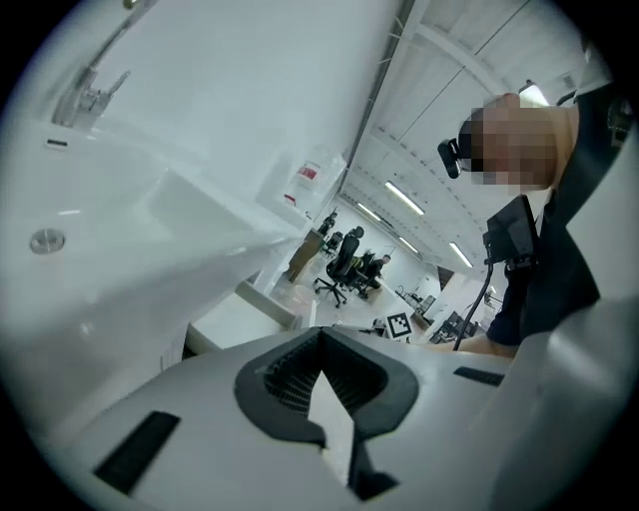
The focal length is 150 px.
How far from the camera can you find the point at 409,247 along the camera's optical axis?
543.3 cm

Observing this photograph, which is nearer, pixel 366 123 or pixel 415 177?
pixel 366 123

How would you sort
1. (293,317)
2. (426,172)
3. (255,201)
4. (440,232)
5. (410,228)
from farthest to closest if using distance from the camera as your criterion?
(410,228), (440,232), (426,172), (255,201), (293,317)

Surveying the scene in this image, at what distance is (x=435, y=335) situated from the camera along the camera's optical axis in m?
4.196

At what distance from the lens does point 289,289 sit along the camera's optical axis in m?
1.877

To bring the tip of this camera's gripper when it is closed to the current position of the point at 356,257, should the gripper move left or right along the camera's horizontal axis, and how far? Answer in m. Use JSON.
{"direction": "right", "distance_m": 0.571}

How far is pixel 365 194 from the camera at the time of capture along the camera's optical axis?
5.389m

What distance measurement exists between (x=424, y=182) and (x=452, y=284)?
187.56 inches

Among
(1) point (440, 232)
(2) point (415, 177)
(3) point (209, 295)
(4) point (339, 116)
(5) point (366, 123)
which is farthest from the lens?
(1) point (440, 232)

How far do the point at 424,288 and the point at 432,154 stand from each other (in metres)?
5.473

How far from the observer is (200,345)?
8.12 inches

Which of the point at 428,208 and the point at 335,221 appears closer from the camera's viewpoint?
the point at 428,208

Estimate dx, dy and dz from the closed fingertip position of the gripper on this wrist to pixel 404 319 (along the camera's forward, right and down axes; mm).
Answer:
(206, 193, 101)

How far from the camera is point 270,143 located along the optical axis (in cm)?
74.8

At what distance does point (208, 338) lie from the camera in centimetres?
21.0

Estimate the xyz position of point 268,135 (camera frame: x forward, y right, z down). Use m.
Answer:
(0.682, -0.292, -0.670)

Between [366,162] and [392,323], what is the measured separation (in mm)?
4271

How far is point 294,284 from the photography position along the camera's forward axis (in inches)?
81.77

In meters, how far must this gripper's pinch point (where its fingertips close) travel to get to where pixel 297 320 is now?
0.379

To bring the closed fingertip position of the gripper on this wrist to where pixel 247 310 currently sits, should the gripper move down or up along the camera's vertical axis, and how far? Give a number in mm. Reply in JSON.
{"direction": "down", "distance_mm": 116}

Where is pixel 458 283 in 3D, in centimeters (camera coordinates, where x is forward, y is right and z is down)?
(469.5, 548.7, 113.5)

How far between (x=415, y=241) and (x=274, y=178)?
19.668 feet

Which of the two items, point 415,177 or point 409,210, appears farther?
point 409,210

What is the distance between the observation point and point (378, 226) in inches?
214.99

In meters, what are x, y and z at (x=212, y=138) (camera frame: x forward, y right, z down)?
(0.415, -0.415, -0.451)

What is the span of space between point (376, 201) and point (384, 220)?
782 mm

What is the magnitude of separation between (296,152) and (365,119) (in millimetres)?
2010
